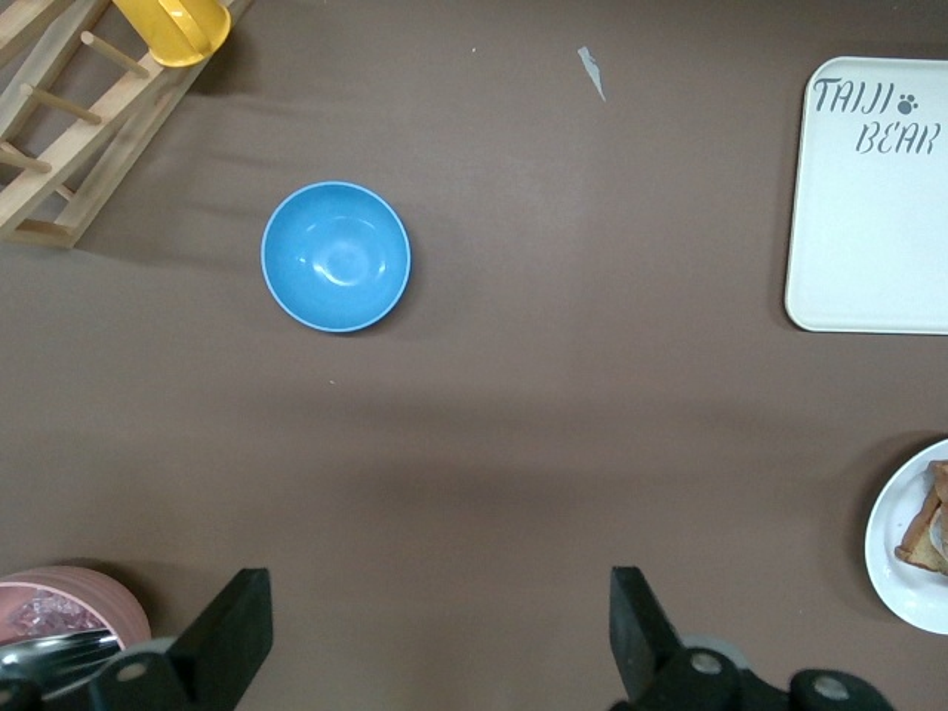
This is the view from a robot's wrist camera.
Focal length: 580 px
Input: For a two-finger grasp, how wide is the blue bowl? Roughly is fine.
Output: 13 cm.
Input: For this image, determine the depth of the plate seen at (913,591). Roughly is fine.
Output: 61 cm.
